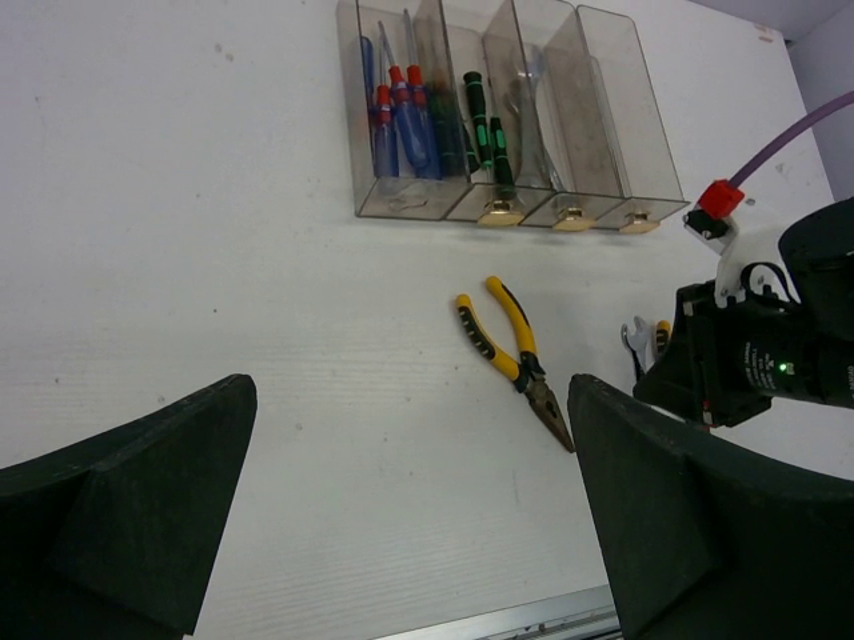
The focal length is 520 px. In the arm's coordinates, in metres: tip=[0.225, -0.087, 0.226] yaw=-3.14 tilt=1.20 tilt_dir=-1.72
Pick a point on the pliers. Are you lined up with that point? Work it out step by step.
Pliers: pixel (526, 374)
Spot straight below the gripper: (298, 441)
Gap right in the image ≈ 0.182 m
Gap up in the image ≈ 0.060 m
Image right, in the arm's axes = (cos(yaw), sin(yaw)) = (cos(-3.14), sin(-3.14)) = (-1.000, -0.002)
Image up, in the arm's axes = (-sin(yaw), cos(yaw)) = (0.002, -1.000)
Move = gap right · image right + gap up · image up = 0.182 · (-1.000, -0.002) + 0.060 · (0.002, -1.000) = (-0.182, -0.060) m
Goal = tip + move = (0.225, -0.087) + (-0.182, -0.060) = (0.043, -0.147) m
Length of the move = √((-0.182)² + (-0.060)²) = 0.192 m
Lined up (within 0.02 m)? 0.192 ≥ 0.02, so no
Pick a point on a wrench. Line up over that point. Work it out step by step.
Wrench: pixel (635, 340)
Spot straight below the gripper: (298, 441)
Gap right in the image ≈ 0.317 m
Gap up in the image ≈ 0.105 m
Image right, in the arm's axes = (cos(yaw), sin(yaw)) = (cos(-3.14), sin(-3.14)) = (-1.000, -0.002)
Image up, in the arm's axes = (-sin(yaw), cos(yaw)) = (0.002, -1.000)
Move = gap right · image right + gap up · image up = 0.317 · (-1.000, -0.002) + 0.105 · (0.002, -1.000) = (-0.317, -0.106) m
Goal = tip + move = (0.225, -0.087) + (-0.317, -0.106) = (-0.092, -0.193) m
Length of the move = √((-0.317)² + (-0.106)²) = 0.334 m
Lined up already (within 0.02 m)? 0.334 ≥ 0.02, so no
